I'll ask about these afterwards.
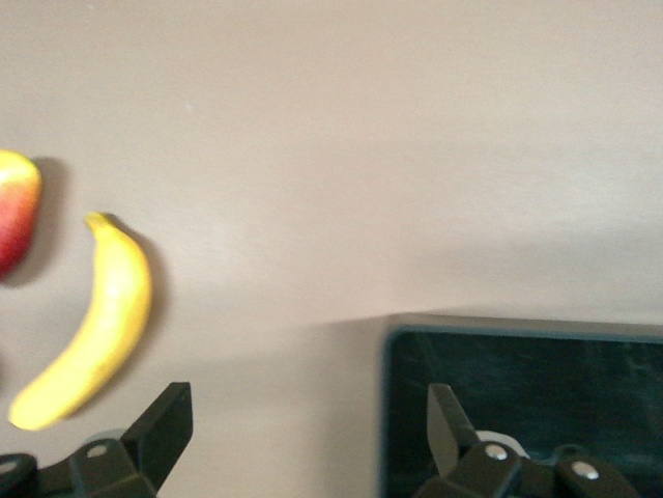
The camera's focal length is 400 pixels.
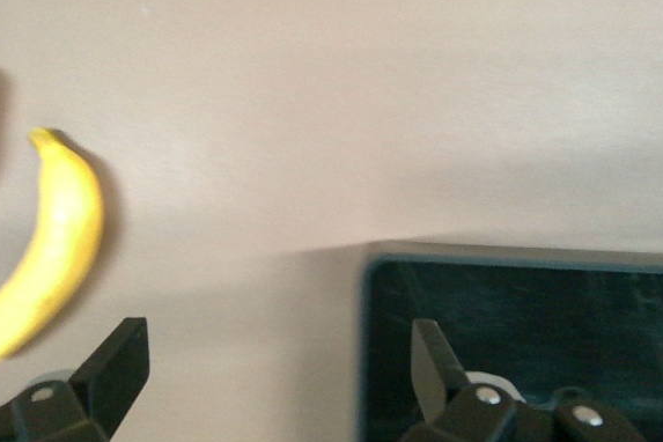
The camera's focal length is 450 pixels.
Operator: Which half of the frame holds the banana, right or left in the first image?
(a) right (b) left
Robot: b
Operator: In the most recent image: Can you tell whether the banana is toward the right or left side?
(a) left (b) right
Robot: a
